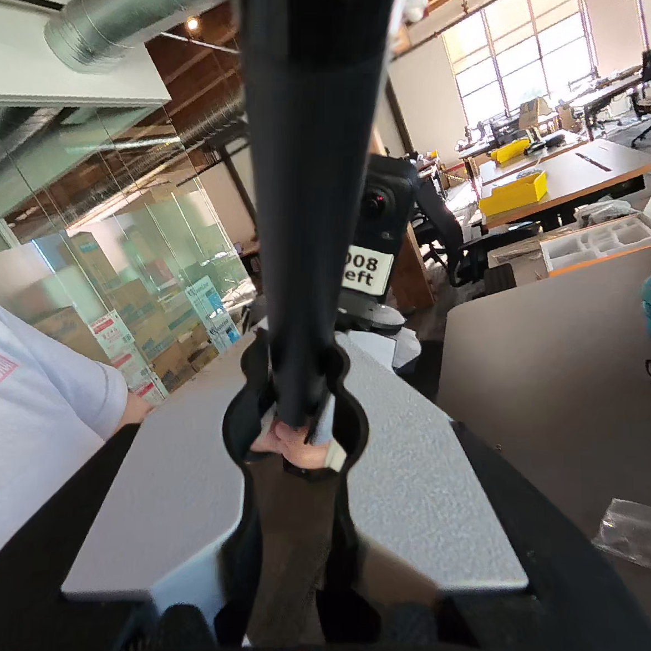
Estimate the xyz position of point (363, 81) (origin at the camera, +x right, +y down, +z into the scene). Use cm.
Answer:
(0.4, -2.8, 5.6)

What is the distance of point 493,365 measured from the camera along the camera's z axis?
0.482 m

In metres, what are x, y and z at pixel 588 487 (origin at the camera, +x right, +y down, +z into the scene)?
(0.171, 0.109, 0.290)

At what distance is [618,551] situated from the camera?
0.242 m

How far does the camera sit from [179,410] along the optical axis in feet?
0.309

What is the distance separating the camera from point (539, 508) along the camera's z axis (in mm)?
74

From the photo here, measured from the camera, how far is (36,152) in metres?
3.920

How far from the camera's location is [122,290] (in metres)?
2.907

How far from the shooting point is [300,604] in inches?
49.94

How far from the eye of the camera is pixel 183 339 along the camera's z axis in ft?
10.740

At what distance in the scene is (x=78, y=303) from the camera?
258.0 centimetres
